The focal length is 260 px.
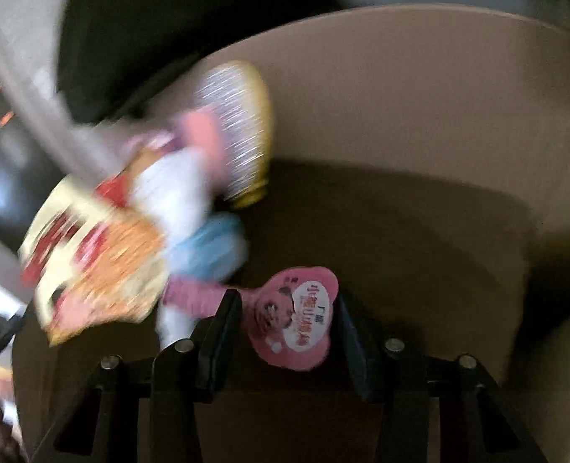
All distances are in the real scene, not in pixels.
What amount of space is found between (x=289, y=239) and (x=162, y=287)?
100 millimetres

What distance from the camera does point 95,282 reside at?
0.474 feet

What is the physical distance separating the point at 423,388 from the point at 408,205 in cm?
11.0

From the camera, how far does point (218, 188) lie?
0.173 metres

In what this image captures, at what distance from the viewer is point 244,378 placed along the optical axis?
0.114 m

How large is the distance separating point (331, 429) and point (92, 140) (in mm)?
866

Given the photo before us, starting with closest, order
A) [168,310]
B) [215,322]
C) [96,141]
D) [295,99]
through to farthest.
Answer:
[215,322]
[168,310]
[295,99]
[96,141]

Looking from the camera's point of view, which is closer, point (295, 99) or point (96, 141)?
point (295, 99)

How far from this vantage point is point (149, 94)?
0.725ft

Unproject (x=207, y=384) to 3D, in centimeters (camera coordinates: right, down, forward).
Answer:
(-2.3, 4.6, 6.5)

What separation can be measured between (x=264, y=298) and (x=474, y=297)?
99mm

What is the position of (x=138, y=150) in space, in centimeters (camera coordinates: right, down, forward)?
(-13.9, -7.6, 20.8)

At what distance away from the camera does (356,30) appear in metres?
0.099

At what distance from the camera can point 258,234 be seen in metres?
0.172

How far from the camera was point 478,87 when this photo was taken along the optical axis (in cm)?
8.4

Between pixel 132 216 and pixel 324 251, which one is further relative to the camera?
pixel 132 216

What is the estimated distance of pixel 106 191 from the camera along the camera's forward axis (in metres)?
0.204

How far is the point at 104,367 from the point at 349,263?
0.122 meters

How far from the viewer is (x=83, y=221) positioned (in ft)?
0.521

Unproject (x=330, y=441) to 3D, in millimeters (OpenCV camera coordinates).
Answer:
(19, 89, 82)

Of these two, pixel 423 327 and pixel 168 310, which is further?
pixel 168 310

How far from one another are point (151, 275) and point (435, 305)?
0.178 m

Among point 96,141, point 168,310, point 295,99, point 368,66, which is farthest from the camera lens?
point 96,141
